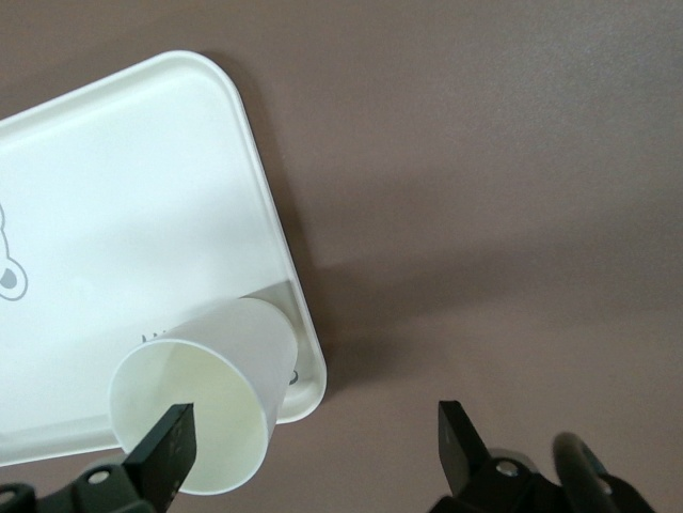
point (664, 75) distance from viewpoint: 0.19 meters
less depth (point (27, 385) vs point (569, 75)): Point (569, 75)
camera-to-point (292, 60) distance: 0.21 meters
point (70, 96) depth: 0.23 meters
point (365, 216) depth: 0.23 meters
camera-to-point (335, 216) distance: 0.23 meters
